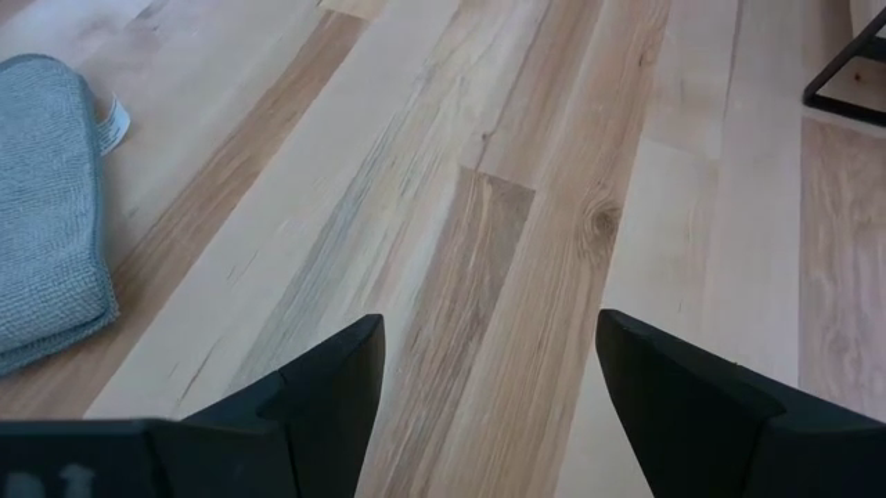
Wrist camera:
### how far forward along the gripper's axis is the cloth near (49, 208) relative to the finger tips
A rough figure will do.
9 cm

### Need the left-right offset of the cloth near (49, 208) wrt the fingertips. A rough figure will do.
left: 18 cm

